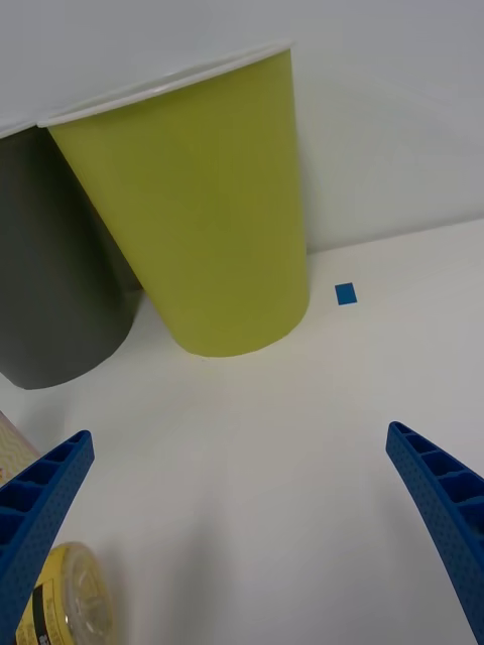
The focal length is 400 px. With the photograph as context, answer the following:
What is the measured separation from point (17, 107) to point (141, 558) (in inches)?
17.21

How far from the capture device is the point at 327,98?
39.6 centimetres

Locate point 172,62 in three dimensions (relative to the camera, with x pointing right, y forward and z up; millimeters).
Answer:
(-65, 379, 252)

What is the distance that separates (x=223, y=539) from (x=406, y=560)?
0.347 feet

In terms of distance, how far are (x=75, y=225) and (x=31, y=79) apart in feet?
0.54

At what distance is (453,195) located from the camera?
1.496 ft

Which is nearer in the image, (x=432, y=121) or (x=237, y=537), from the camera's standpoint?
(x=237, y=537)

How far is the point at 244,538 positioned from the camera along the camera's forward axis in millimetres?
242

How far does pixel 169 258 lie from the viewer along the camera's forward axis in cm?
31.3

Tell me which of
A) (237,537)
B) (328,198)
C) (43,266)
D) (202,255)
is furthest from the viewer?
(328,198)

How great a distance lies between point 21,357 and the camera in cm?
38.4

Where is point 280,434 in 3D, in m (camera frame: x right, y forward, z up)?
(0.030, 0.296, -0.083)

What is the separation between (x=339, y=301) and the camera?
407 millimetres

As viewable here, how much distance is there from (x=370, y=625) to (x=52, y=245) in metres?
0.35

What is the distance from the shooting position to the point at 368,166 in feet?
1.43

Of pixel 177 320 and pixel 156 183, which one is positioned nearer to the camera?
pixel 156 183

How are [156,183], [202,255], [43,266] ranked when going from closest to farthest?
[156,183]
[202,255]
[43,266]

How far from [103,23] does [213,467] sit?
40.3 centimetres

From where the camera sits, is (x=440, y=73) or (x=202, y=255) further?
(x=440, y=73)

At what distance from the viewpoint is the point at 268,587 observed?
217mm

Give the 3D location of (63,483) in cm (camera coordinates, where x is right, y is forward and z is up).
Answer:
(-5.3, 11.6, -4.7)

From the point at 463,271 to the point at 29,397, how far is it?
46.1cm

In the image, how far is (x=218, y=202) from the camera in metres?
0.28
